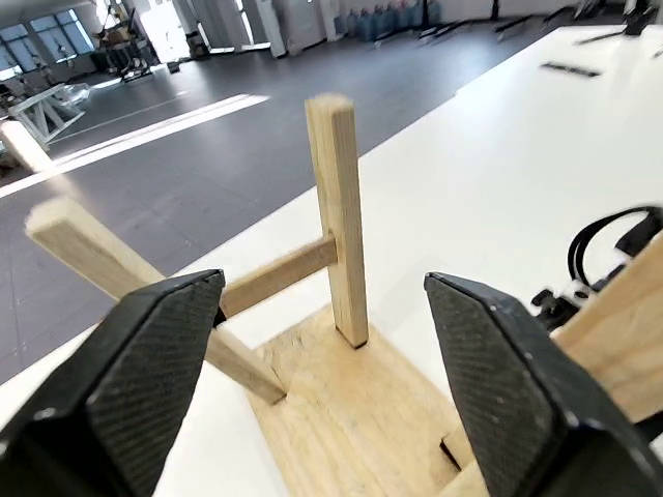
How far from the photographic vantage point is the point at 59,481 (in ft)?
0.152

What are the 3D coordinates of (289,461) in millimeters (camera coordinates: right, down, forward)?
(-34, 157, 251)

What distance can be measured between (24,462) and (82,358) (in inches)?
0.67

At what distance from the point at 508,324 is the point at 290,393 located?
0.268m

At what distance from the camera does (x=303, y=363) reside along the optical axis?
0.317 meters

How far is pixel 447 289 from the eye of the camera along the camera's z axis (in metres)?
0.088

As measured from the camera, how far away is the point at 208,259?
1.630 feet

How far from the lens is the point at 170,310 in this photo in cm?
7.1

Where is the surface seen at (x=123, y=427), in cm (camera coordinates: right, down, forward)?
(-3.7, 2.9, 5.5)

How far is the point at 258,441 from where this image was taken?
27.2 centimetres

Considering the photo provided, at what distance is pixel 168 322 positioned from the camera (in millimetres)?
70

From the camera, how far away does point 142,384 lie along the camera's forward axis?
0.060m

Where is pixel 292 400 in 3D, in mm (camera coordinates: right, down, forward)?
(-37, 125, 291)

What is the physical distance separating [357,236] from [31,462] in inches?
8.09

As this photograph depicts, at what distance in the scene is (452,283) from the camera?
3.40 inches
